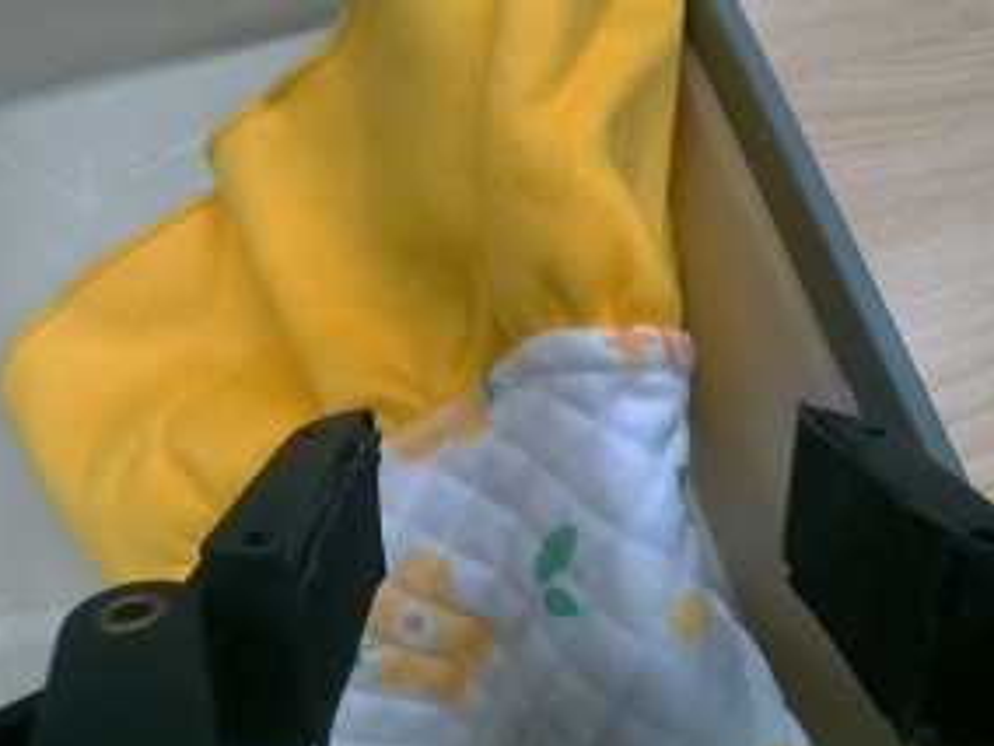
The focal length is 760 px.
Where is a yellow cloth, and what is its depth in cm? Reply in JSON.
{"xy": [432, 222], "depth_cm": 12.8}
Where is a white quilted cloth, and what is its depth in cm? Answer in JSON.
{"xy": [561, 709], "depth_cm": 11.4}
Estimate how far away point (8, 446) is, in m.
0.19
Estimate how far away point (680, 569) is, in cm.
10.5
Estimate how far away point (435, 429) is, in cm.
14.1
